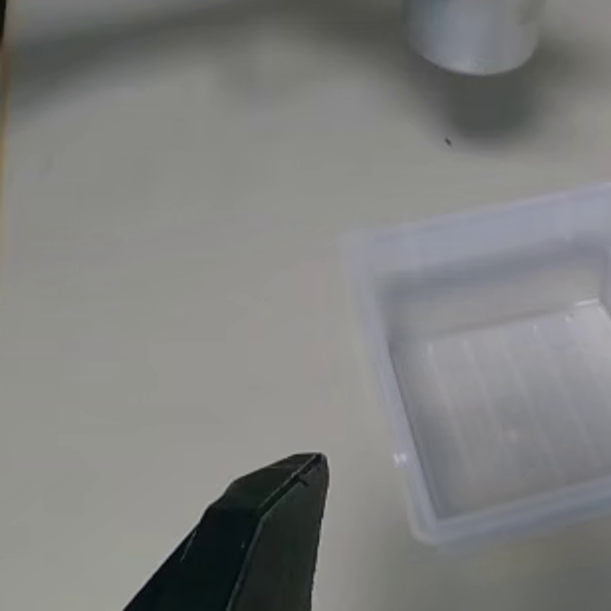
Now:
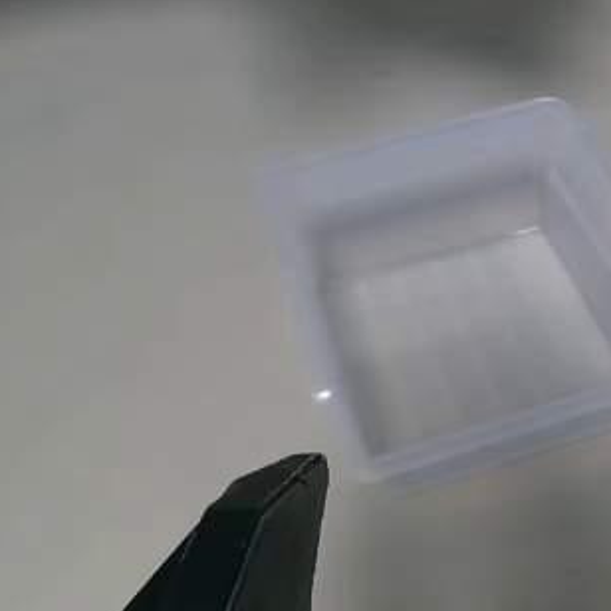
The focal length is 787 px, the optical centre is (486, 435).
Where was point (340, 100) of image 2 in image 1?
[412, 166]
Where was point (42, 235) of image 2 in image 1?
[133, 285]
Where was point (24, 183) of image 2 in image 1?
[117, 235]
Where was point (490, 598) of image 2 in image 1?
out of view
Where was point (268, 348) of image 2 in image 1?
[342, 406]
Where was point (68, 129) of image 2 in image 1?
[158, 184]
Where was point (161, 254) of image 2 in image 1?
[243, 310]
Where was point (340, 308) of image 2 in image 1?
[410, 370]
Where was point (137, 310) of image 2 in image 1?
[221, 363]
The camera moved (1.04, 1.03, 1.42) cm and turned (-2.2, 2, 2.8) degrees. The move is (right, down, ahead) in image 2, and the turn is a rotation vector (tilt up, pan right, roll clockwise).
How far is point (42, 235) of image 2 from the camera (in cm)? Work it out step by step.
Match in image 1: (133, 285)
Lens distortion: small
With the camera's turn undone = (133, 285) rotated by (2.2, -2, -2.8) degrees = (89, 269)
Shift in x = 89 - 42 = 47 px
Pixels from centre = 89 - 486 = -397 px
Depth = (focal length * move right - pixels from centre * move ahead) / shift = (787 * 1.04 - (-397) * 1.42) / 47 = (818.48 - (-563.74)) / 47 = 1382.22 / 47 = 29.4 cm
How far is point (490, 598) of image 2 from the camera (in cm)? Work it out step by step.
Match in image 1: out of view, so can't triangulate
Depth by eye: about 19.2 cm
